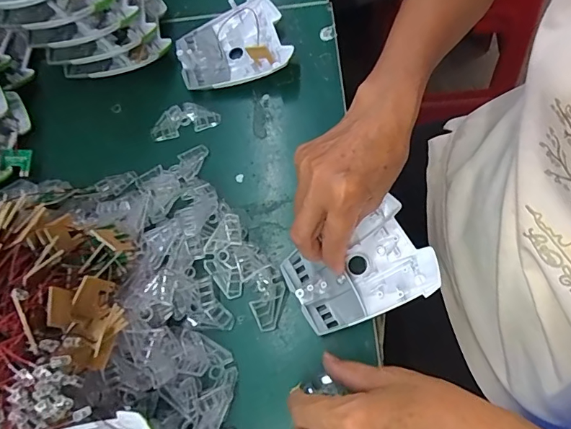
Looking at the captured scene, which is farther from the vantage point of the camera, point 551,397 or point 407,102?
point 551,397

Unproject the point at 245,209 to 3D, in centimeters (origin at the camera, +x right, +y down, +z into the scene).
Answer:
(-3.3, -0.5, 39.5)

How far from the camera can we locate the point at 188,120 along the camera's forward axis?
0.436 meters

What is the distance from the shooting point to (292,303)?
35.6cm

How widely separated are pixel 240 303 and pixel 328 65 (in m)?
0.248

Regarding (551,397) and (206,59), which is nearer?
(551,397)

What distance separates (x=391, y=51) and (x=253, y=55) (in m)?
0.153

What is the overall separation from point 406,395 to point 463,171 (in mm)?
250

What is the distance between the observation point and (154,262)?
37.4 cm

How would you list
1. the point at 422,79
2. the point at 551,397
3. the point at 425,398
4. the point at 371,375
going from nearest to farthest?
the point at 425,398 → the point at 371,375 → the point at 422,79 → the point at 551,397

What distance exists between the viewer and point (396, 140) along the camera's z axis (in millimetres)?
305

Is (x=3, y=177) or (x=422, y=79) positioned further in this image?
(x=3, y=177)

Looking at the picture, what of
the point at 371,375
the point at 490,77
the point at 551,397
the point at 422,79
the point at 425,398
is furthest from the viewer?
the point at 490,77

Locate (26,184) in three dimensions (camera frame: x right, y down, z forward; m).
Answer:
(-0.227, -0.029, 0.423)

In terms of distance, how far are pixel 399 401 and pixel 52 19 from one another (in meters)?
0.411

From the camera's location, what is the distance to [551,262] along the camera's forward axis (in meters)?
0.312

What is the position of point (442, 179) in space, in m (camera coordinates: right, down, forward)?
(0.175, -0.039, 0.461)

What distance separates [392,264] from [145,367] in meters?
0.197

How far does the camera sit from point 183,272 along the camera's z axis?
1.205ft

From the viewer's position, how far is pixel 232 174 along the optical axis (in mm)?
408

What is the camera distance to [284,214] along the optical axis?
0.387 metres

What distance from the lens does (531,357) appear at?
1.199 ft

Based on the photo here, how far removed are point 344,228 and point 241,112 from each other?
189 millimetres
